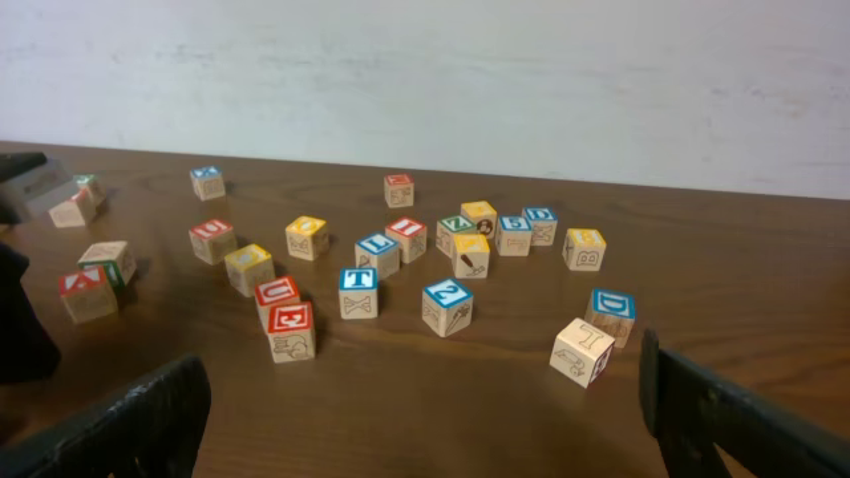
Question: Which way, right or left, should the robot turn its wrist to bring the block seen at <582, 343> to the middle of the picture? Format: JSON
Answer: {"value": "right"}

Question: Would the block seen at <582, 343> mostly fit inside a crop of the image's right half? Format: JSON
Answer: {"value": "yes"}

